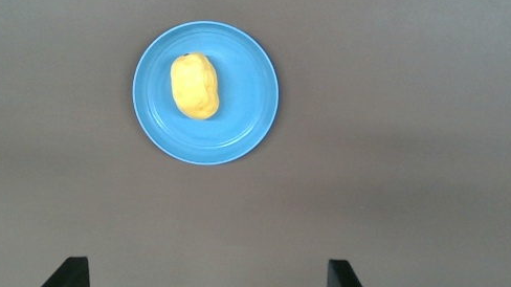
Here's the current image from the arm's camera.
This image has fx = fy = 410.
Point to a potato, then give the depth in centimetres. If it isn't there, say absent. <195, 87>, 52.5 centimeters
